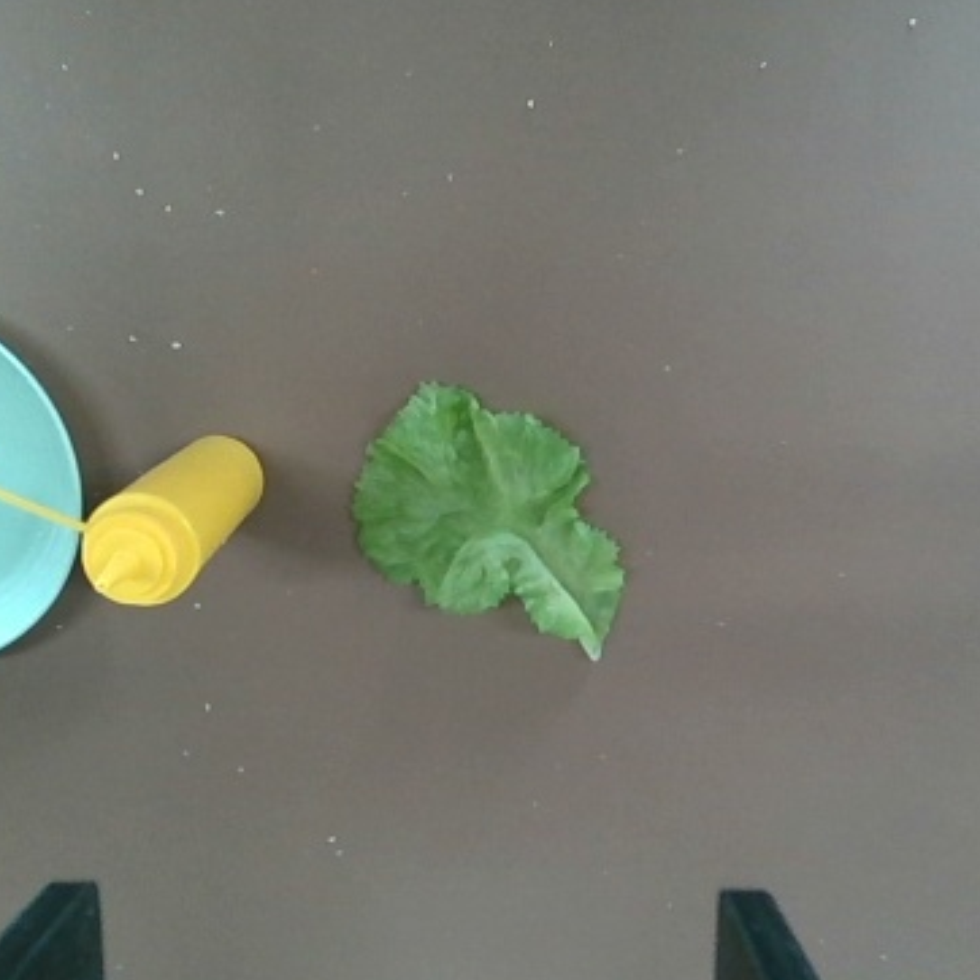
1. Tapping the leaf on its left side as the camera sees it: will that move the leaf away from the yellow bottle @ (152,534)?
yes
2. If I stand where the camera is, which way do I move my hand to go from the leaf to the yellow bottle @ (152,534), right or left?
left
